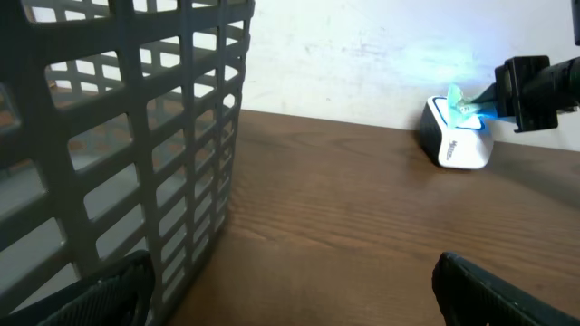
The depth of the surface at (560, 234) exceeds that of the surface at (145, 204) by 23.9 cm.
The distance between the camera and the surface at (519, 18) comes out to 48.9 cm.
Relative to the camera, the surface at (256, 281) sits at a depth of 27.7 cm.
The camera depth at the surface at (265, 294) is 26.6 cm.
